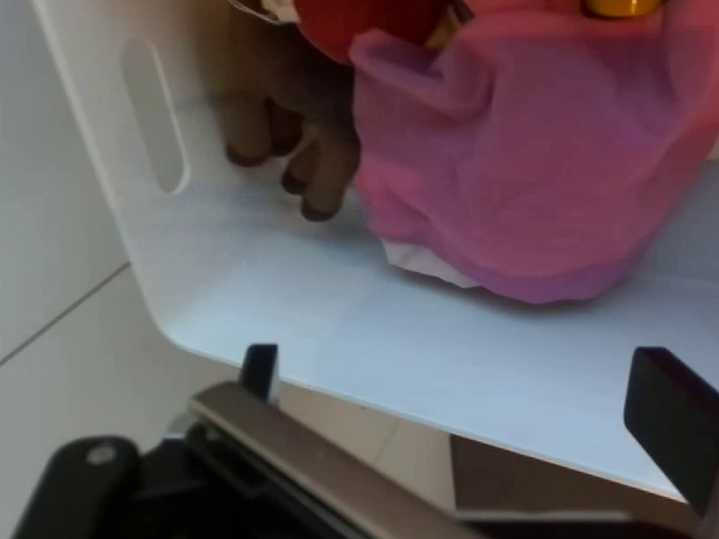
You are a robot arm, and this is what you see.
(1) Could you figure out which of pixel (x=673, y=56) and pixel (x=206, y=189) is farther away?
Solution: Pixel (x=206, y=189)
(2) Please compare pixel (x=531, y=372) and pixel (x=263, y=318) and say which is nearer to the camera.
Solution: Pixel (x=531, y=372)
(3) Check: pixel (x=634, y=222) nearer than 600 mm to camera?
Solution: Yep
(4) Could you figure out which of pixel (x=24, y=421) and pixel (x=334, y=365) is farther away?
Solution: Pixel (x=24, y=421)
